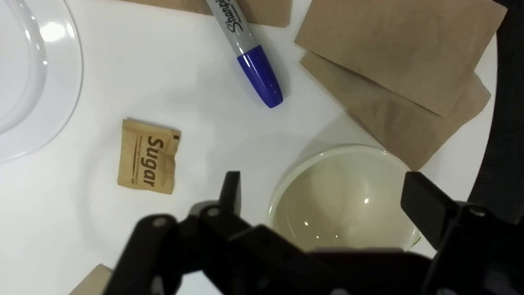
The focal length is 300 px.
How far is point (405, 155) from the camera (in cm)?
30.5
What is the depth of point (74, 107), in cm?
24.9
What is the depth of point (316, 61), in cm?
26.4
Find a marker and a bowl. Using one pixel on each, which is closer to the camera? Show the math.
Marker: pixel (251, 57), depth ≈ 24.0 cm
Bowl: pixel (335, 210), depth ≈ 30.5 cm
Compare the depths: 24.0 < 30.5
Closer to the camera: marker
